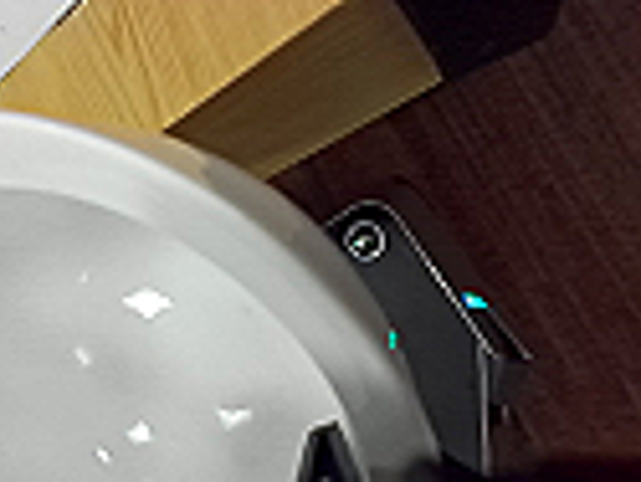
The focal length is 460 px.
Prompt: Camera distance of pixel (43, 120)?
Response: 10.7 cm

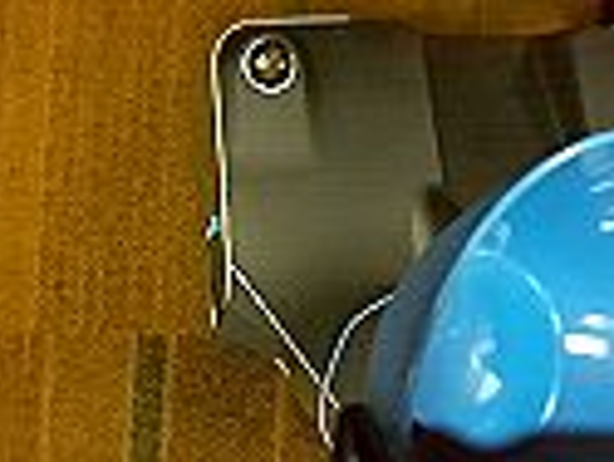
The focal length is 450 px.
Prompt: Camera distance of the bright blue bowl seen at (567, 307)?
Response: 18.1 cm

